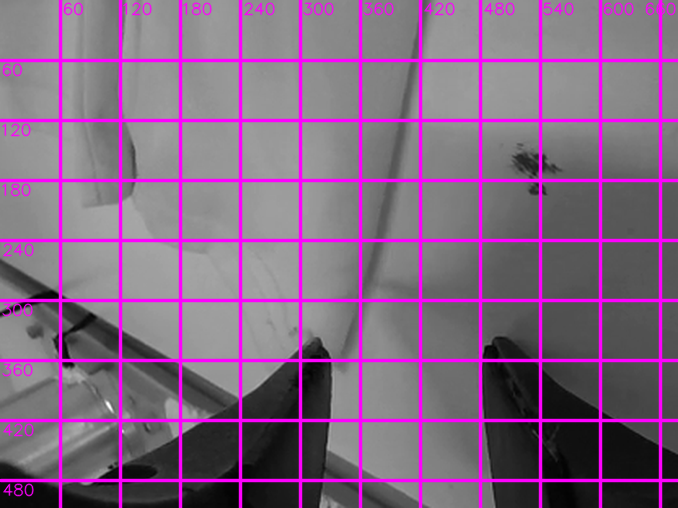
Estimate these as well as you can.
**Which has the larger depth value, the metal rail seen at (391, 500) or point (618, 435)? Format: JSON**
{"answer": "metal rail seen at (391, 500)"}

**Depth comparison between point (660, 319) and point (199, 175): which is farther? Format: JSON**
{"answer": "point (199, 175)"}

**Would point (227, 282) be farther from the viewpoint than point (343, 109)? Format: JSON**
{"answer": true}

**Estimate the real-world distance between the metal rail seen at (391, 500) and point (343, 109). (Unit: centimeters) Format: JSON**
{"answer_cm": 13.9}

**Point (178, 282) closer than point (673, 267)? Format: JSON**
{"answer": false}

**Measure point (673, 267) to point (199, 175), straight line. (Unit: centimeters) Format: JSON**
{"answer_cm": 14.3}

